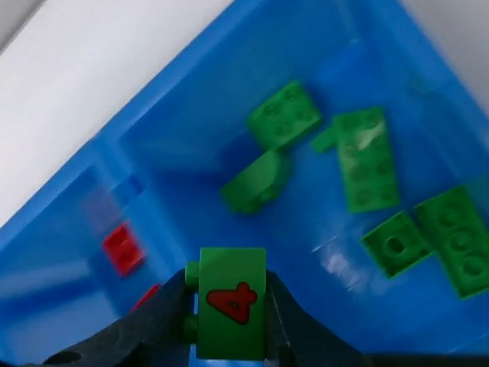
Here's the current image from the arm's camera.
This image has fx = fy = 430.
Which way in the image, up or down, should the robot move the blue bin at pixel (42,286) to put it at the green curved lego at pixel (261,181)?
up
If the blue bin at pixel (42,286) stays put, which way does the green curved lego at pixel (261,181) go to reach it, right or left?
left
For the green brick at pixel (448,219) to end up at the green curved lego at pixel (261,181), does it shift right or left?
left
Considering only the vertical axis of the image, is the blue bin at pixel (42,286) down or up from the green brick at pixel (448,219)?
down
